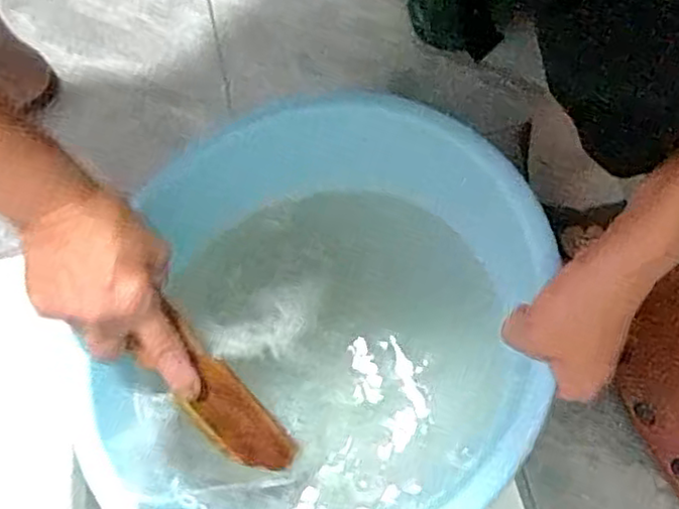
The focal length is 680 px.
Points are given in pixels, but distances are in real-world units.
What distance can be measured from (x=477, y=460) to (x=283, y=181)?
0.260m

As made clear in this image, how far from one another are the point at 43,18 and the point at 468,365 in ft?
1.890

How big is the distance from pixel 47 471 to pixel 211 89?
1.205 ft

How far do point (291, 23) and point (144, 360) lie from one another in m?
0.410

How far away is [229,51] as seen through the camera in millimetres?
719

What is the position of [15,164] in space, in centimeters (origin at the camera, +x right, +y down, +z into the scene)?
(-18.0, -5.1, 41.5)

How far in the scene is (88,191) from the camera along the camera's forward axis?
0.437 m

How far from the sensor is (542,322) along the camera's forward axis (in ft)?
1.251

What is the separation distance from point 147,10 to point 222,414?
0.474 meters

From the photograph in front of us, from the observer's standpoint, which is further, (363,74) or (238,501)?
(363,74)

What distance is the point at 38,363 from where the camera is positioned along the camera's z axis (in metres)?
0.607

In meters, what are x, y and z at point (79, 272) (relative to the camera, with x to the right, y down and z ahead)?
(-0.154, 0.010, 0.441)

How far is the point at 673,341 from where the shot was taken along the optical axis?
46.0 centimetres

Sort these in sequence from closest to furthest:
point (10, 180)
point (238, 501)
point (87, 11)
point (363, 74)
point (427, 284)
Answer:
point (10, 180), point (238, 501), point (427, 284), point (363, 74), point (87, 11)

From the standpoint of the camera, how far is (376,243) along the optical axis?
535 millimetres

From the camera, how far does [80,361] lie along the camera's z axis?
0.596 m

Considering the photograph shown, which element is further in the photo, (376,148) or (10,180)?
(376,148)

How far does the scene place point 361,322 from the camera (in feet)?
1.698

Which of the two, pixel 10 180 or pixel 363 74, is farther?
pixel 363 74

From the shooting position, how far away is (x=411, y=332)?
20.01 inches

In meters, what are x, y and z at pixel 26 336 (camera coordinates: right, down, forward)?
(-0.255, 0.067, 0.617)

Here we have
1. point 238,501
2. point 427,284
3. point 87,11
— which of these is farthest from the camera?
point 87,11

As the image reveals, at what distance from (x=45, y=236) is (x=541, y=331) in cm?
29.9
